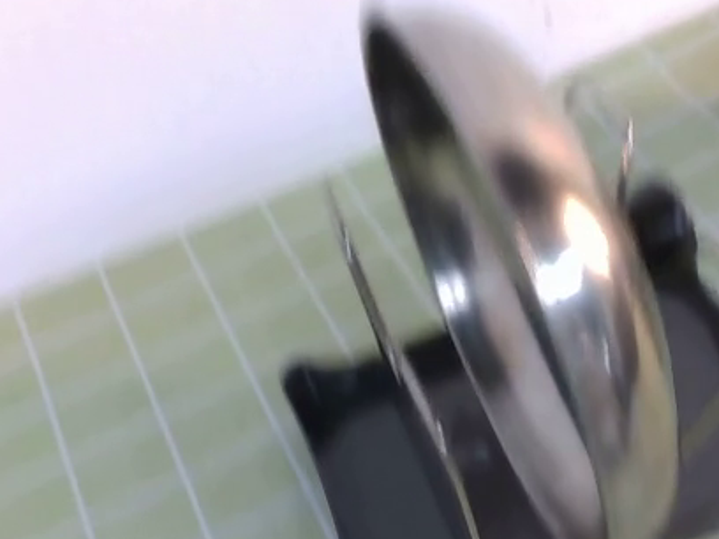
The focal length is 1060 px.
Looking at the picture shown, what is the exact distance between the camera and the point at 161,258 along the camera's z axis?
0.632 m

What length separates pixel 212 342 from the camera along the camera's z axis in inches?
22.83

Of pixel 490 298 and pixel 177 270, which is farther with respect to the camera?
pixel 177 270

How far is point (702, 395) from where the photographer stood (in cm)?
49.1

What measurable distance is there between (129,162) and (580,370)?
0.376 metres

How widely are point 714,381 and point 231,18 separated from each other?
0.991 ft

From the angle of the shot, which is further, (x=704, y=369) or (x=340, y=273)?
(x=340, y=273)

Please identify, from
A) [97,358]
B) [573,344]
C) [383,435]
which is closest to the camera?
[573,344]

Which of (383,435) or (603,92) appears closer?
(383,435)

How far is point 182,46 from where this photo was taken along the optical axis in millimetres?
561

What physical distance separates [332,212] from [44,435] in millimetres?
201

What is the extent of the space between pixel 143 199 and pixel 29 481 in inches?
6.76

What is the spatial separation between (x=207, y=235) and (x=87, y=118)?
0.103 metres

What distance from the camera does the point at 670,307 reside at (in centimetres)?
52.5

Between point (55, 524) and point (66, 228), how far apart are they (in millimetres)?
175

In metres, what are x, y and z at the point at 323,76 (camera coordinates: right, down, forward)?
(-0.020, -0.108, 0.605)

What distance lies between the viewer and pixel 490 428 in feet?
1.655

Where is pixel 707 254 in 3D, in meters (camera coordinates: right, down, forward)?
(0.180, -0.008, 0.545)

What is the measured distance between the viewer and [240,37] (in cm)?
56.9

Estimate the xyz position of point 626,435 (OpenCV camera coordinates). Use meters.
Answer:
(0.076, 0.047, 0.296)

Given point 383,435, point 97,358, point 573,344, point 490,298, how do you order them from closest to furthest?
point 573,344 < point 490,298 < point 383,435 < point 97,358

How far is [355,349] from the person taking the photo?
1.824 ft

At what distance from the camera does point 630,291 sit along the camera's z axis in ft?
0.936
